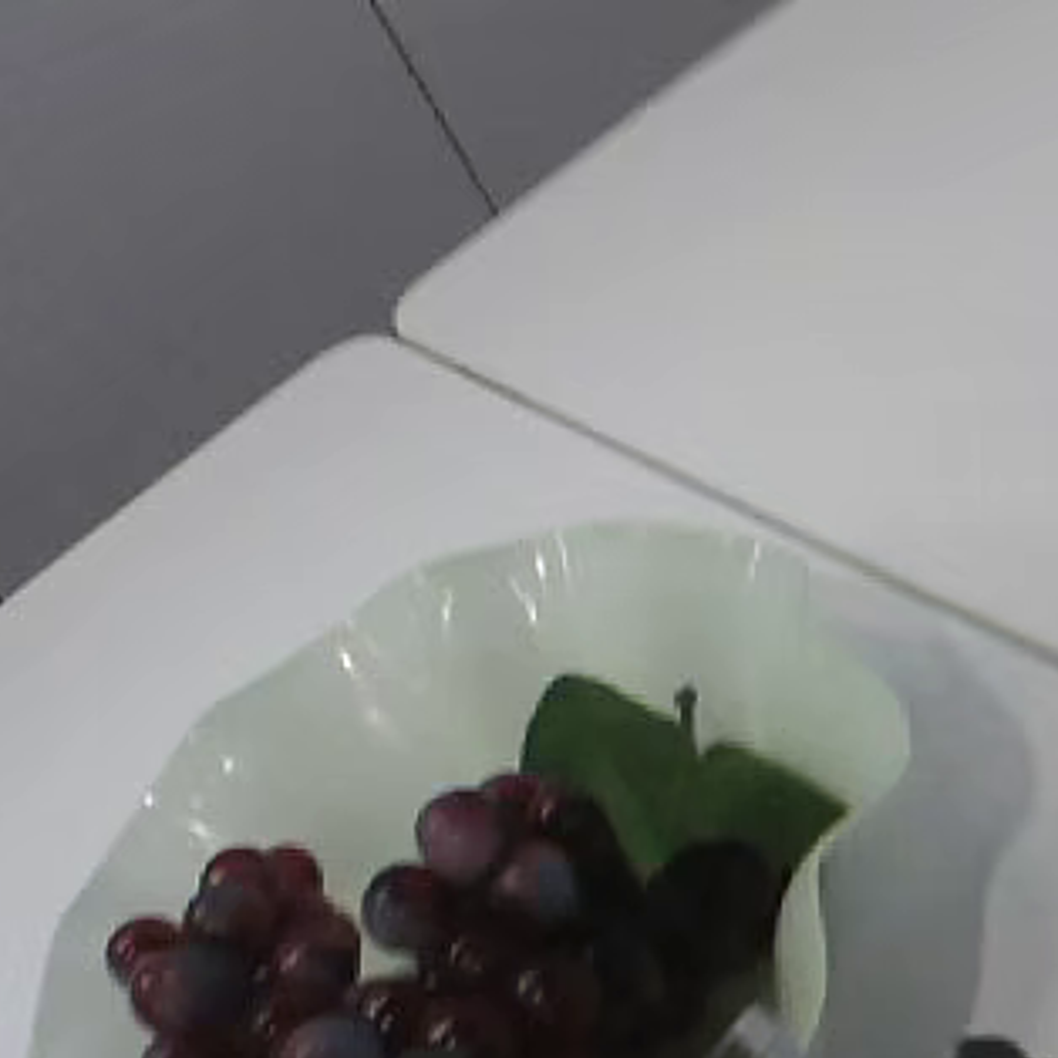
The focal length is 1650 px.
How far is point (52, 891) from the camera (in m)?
0.54
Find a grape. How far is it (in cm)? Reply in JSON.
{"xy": [456, 827], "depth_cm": 32.2}
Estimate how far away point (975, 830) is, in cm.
38.7
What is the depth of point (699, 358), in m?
0.59
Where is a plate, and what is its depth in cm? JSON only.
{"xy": [406, 705], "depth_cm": 46.0}
